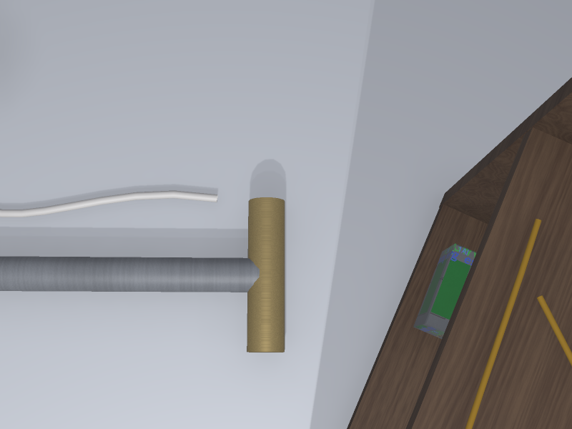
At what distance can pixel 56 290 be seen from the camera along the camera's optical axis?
0.542m

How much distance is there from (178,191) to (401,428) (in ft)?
0.773

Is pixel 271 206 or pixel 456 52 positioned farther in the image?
pixel 456 52

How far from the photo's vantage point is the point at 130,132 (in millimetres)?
583

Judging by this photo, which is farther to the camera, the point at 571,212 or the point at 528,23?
the point at 528,23

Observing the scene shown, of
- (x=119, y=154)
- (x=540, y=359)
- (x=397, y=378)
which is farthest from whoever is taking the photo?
(x=119, y=154)

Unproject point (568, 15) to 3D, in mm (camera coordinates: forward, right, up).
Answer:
(618, 229, 162)

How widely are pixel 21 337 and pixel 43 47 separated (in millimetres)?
223

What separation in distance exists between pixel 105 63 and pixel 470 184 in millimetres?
294

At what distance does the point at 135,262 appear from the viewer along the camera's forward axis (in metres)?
0.540

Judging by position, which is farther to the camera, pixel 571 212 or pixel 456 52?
pixel 456 52

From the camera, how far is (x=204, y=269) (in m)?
0.539

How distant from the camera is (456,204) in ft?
1.829

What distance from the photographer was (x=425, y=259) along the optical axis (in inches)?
22.07

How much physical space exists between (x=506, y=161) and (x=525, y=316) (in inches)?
4.34

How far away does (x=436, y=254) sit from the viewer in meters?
0.562

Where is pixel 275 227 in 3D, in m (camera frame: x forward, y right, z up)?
(0.548, -0.007, -0.009)

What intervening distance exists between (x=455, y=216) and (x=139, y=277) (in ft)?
0.773

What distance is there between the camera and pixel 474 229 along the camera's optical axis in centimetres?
56.7

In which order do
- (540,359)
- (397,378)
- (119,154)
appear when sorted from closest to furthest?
(540,359)
(397,378)
(119,154)

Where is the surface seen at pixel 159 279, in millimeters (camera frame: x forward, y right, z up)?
(537, -90, -46)

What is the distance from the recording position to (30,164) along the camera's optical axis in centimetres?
57.5

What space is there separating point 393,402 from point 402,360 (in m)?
0.030
